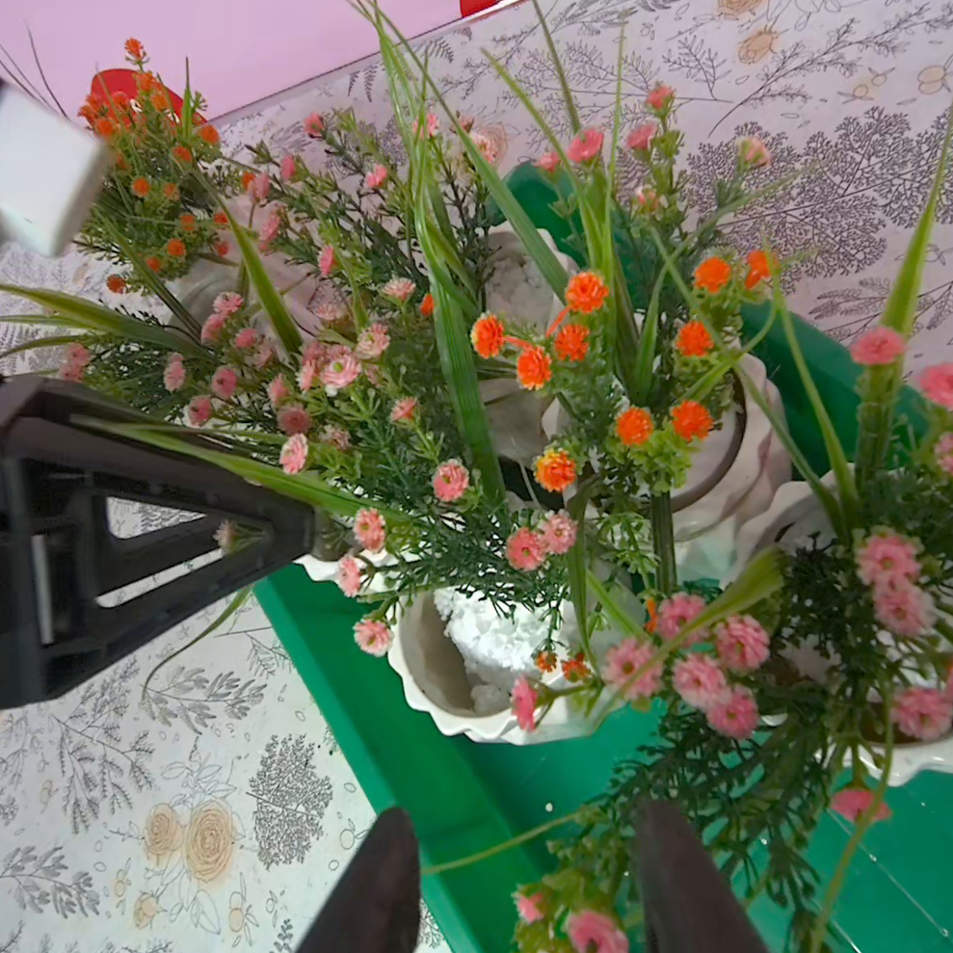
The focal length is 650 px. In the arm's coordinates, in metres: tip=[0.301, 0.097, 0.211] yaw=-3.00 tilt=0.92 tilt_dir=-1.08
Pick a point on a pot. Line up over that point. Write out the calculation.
Pot: at (787, 525)
Spot straight below the gripper: (727, 794)
Offset right in the image ≈ 0.039 m
Offset up in the image ≈ 0.079 m
Image right, in the arm's axes = (cos(yaw), sin(yaw)) = (cos(-3.00), sin(-3.00)) = (-0.990, -0.141)
Image up, in the arm's axes = (-sin(yaw), cos(yaw)) = (0.141, -0.990)
Move = offset right * image right + offset up * image up = 0.039 * (-0.990, -0.141) + 0.079 * (0.141, -0.990) = (-0.027, -0.084) m
Target = tip + move = (0.301, 0.097) + (-0.027, -0.084) = (0.274, 0.013) m
Distance to move = sqrt((-0.027)^2 + (-0.084)^2) = 0.088 m
Lined up already (within 0.02 m)? 0.088 >= 0.02, so no
